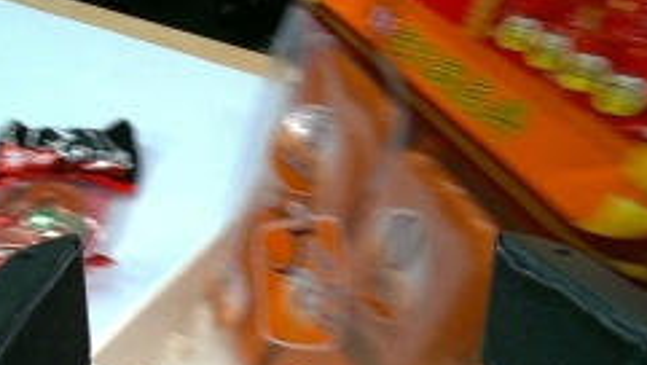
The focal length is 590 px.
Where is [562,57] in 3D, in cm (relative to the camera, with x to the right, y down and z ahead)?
(5.6, -3.0, 15.3)

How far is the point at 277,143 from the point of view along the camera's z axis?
242 millimetres

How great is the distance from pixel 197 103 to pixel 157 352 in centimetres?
27.3

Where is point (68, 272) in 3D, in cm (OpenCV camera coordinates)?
(-3.9, 1.4, 8.3)

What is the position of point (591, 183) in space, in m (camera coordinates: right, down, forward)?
(0.058, 0.001, 0.138)

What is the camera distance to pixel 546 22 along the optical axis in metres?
0.159

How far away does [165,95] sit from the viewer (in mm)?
498

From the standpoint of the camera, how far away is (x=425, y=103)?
0.184 m

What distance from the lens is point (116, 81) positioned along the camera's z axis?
0.510m

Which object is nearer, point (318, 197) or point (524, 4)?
point (524, 4)

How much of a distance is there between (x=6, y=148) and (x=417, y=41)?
1.076ft

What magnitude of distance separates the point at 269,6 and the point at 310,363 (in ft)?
6.472

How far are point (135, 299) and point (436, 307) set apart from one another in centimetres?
20.9

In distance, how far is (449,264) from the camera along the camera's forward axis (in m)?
0.164

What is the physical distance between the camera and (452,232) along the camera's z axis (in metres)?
0.165

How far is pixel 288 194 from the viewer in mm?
237

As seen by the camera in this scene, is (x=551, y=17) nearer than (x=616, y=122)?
No

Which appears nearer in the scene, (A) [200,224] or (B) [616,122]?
(B) [616,122]

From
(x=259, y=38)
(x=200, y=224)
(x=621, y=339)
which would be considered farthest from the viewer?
(x=259, y=38)

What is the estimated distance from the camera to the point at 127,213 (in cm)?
37.6

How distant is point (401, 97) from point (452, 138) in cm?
2.8

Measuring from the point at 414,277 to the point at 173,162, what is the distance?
28.8 centimetres

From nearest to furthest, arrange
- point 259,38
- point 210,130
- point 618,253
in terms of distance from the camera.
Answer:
point 618,253, point 210,130, point 259,38
